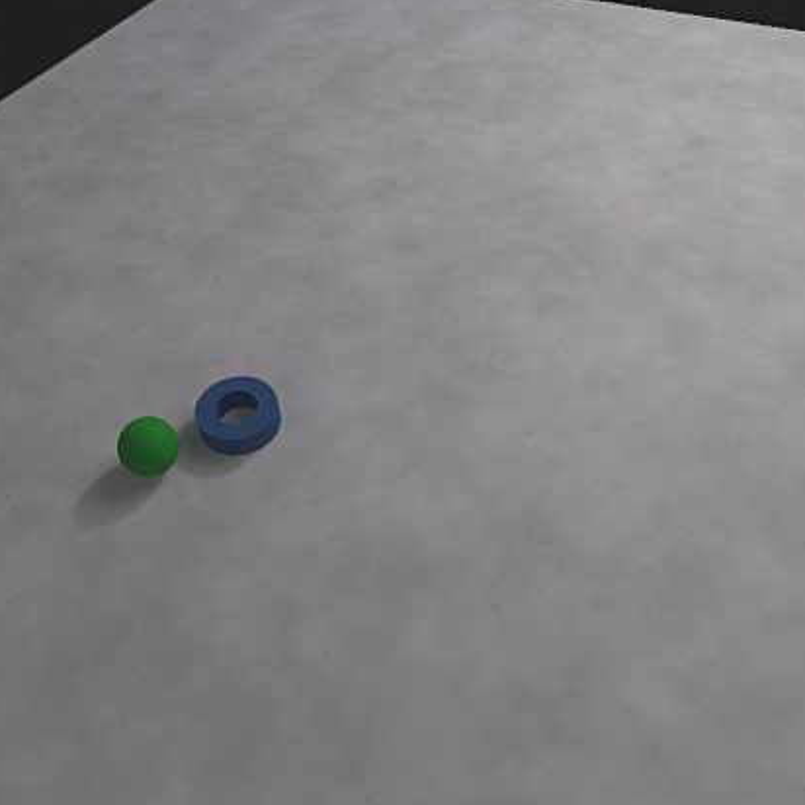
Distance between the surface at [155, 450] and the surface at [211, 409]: 6 cm
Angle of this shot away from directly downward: 41 degrees
